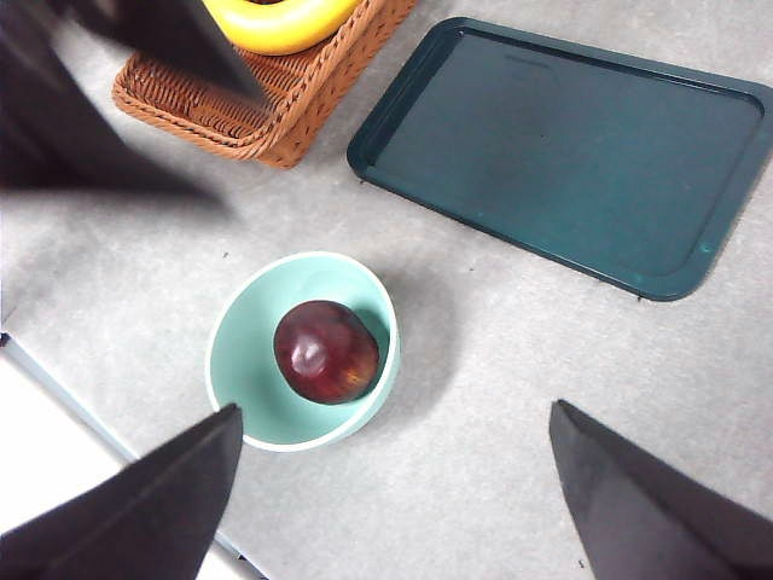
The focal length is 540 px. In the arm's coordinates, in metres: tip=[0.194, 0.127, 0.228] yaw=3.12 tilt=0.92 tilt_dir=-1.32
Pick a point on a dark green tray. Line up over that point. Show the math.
Dark green tray: at (568, 151)
Spot straight below the gripper: (520, 518)
Gap right in the picture ≈ 0.057 m
Gap up in the picture ≈ 0.229 m
Picture right, in the arm's axes = (cos(yaw), sin(yaw)) = (cos(3.12), sin(3.12)) = (-1.000, 0.022)
Picture up, in the arm's axes = (-sin(yaw), cos(yaw)) = (-0.022, -1.000)
Move = gap right × picture right + gap up × picture up = 0.057 × (-1.000, 0.022) + 0.229 × (-0.022, -1.000) = (-0.062, -0.228) m
New position = tip + move = (0.194, 0.127) + (-0.062, -0.228) = (0.132, -0.101) m
Distance to move = √((-0.062)² + (-0.228)²) = 0.236 m
Lined up already (within 0.02 m)? 0.236 ≥ 0.02, so no
